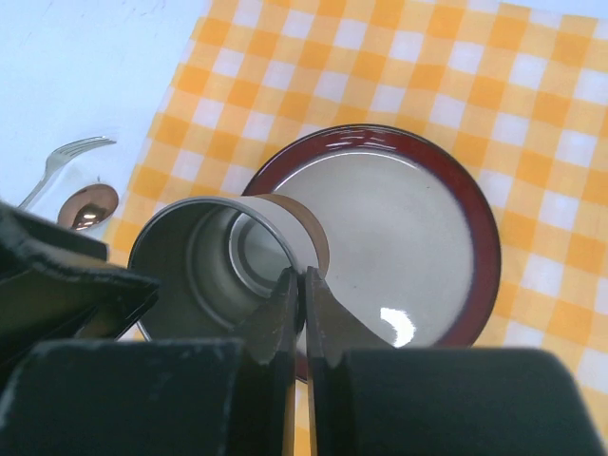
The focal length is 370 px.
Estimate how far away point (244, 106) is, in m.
0.334
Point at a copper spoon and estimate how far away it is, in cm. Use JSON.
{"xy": [93, 203], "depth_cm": 34.2}
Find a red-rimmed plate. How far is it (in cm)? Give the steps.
Pixel: (406, 218)
Edge pixels: (313, 134), (483, 327)
Size in the image = sqrt((483 - 313)^2 + (327 - 134)^2) = 257 px
Physical size: about 19.0 cm
Depth = focal length * physical size / size in the image = 370 * 19.0 / 257 = 27.4 cm
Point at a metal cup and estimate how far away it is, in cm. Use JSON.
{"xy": [218, 252], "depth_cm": 20.5}
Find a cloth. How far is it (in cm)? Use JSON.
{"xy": [501, 83], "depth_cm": 29.9}
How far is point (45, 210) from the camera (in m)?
0.354
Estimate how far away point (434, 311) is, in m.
0.273
